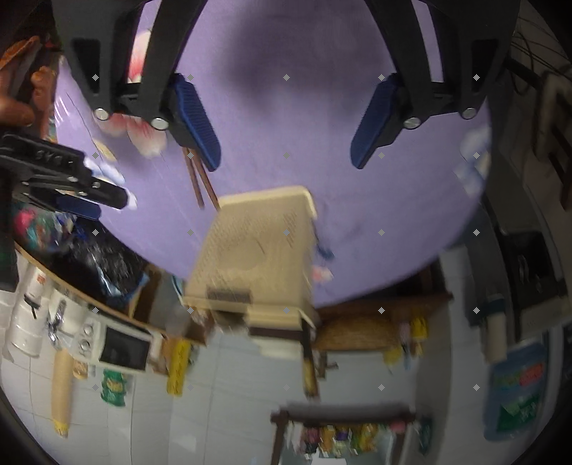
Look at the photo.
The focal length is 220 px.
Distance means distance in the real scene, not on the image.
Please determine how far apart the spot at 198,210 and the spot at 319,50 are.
29.0 cm
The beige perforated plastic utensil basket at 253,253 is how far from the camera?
22.8 cm
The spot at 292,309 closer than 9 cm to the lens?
no
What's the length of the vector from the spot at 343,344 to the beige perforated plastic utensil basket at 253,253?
67.5 cm
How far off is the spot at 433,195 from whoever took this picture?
24.7 cm
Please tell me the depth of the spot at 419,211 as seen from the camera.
27.6 cm
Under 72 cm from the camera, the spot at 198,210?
yes
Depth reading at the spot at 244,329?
92.7 cm
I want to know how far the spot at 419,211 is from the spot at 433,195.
3.7 cm
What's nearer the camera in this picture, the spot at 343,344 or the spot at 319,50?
the spot at 319,50
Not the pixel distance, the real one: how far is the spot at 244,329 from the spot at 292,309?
87.7 cm
